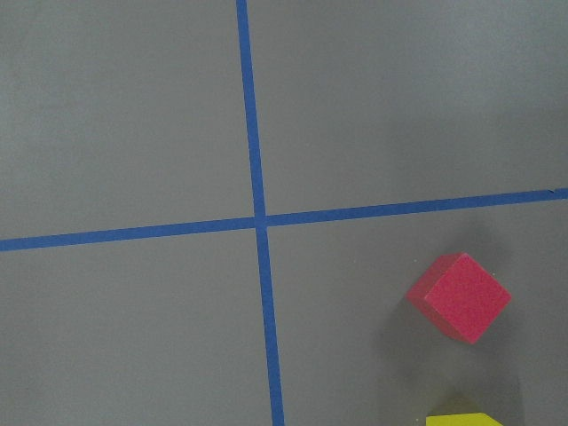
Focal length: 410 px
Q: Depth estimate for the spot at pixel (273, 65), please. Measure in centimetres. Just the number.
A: 38.7
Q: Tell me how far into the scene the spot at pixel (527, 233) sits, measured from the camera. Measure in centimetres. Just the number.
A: 37.2
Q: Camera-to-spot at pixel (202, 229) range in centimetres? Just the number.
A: 36.8
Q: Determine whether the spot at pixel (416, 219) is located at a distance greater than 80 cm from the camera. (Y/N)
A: N
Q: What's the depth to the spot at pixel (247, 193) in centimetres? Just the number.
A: 37.2
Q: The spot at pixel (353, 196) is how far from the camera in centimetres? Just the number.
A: 37.3
